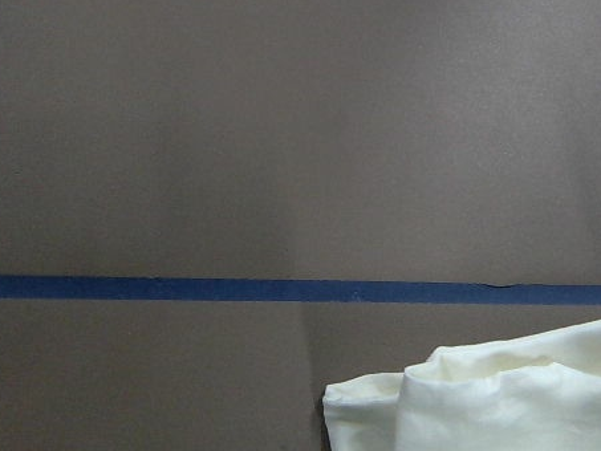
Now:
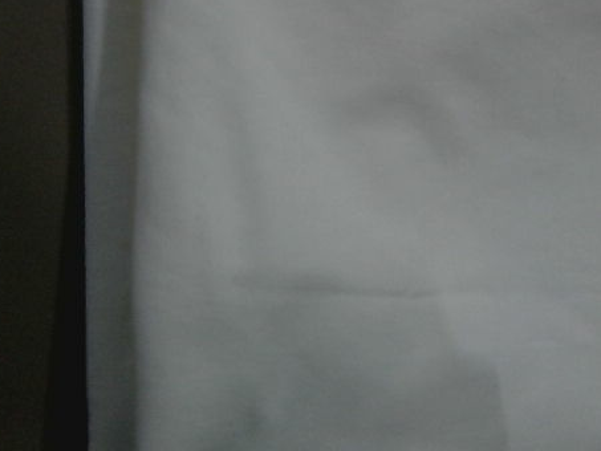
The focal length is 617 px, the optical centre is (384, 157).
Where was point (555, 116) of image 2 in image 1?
out of view
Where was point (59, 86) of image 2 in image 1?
out of view
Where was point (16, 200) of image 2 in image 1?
out of view
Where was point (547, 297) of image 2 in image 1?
out of view
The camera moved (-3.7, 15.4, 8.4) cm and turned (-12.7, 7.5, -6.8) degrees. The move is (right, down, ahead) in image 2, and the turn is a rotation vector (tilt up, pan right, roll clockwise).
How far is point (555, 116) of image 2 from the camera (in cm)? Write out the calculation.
Same point in image 1: out of view, so can't triangulate
Depth ≈ 22.0 cm
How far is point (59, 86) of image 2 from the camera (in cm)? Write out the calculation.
Same point in image 1: out of view, so can't triangulate
Depth ≈ 17.4 cm
